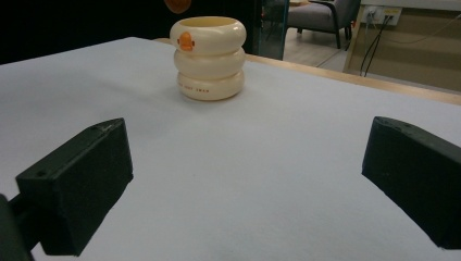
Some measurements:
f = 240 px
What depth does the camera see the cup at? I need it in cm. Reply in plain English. It's roughly 28.9 cm from the lens.
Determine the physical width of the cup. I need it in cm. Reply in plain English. About 9.8 cm.
